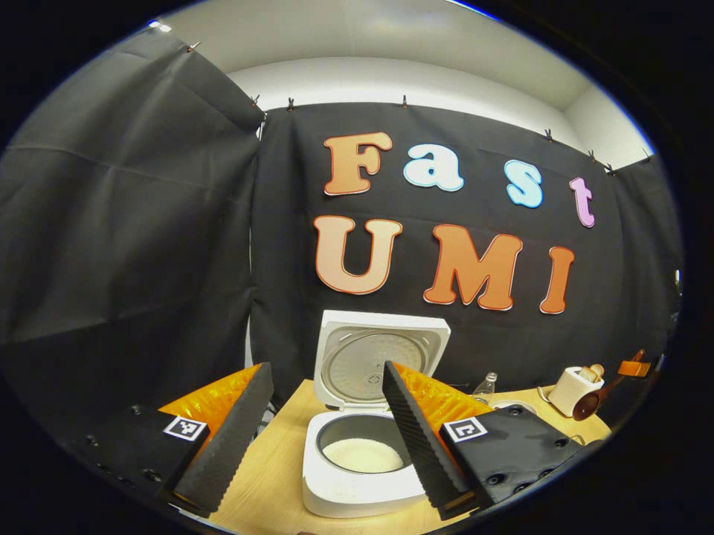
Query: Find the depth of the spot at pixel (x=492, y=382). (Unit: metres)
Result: 0.493 metres
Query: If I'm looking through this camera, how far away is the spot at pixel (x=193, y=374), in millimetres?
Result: 558 millimetres
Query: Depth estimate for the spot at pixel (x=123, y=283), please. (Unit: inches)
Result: 13.4 inches
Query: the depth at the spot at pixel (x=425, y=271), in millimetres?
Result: 834 millimetres
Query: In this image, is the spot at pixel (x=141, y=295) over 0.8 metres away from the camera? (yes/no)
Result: no
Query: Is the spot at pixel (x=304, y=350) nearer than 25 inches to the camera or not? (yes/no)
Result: no
